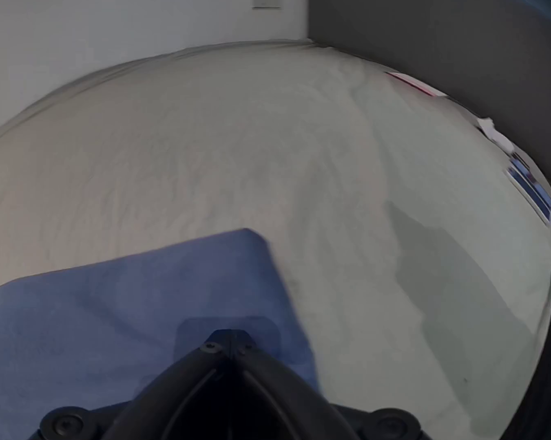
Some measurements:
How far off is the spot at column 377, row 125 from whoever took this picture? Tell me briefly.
Somewhere near 32.6 centimeters.

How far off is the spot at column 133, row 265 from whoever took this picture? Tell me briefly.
Somewhere near 14.8 centimeters.

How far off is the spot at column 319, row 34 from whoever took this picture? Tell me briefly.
Somewhere near 101.8 centimeters.

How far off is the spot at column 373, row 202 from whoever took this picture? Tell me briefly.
Somewhere near 21.1 centimeters.

